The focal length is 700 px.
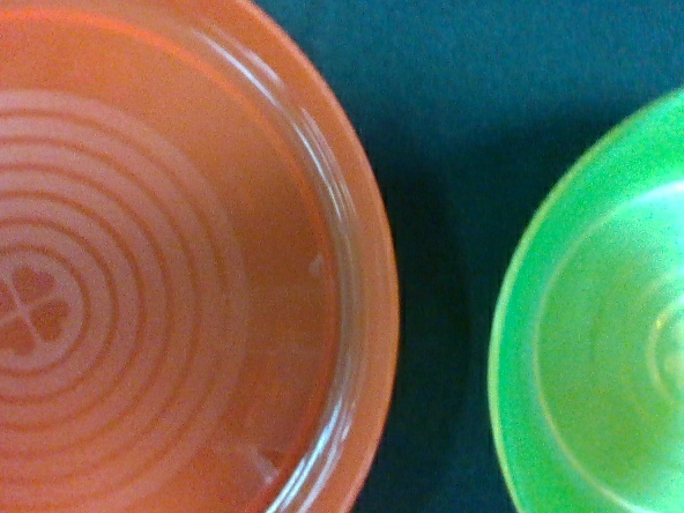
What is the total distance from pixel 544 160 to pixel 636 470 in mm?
80

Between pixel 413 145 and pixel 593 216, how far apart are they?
0.156 ft

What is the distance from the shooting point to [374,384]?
0.16 m

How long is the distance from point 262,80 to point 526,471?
4.45 inches

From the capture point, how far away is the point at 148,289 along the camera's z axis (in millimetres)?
178

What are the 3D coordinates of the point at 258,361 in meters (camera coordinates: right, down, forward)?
(-0.021, 0.026, 0.177)

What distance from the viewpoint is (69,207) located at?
179mm

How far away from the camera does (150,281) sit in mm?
178

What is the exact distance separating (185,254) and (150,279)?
1.1cm

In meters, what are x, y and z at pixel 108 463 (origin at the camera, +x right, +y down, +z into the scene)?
(-0.058, 0.052, 0.178)

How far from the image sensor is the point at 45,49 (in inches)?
7.08

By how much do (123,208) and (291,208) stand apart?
0.140 feet

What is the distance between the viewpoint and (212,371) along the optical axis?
17.8cm

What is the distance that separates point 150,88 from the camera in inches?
7.06

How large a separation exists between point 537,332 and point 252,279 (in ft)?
0.24

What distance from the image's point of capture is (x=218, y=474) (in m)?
0.18

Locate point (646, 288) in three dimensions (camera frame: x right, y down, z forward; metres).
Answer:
(0.075, 0.008, 0.173)

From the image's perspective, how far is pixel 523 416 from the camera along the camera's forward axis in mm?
170
